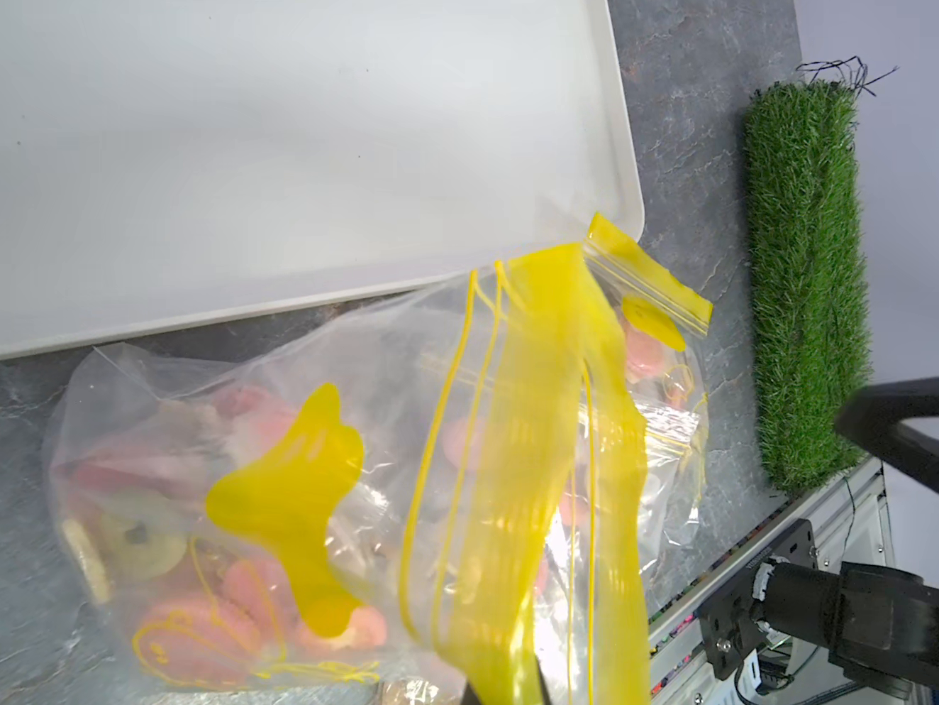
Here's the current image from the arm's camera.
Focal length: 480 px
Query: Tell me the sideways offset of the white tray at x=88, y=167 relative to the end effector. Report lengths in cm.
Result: Left 16.6 cm
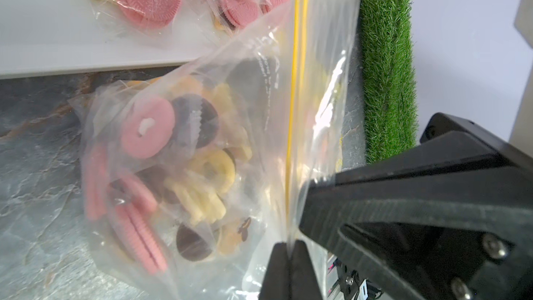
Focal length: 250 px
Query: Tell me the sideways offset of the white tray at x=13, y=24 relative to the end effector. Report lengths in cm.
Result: Left 16.3 cm
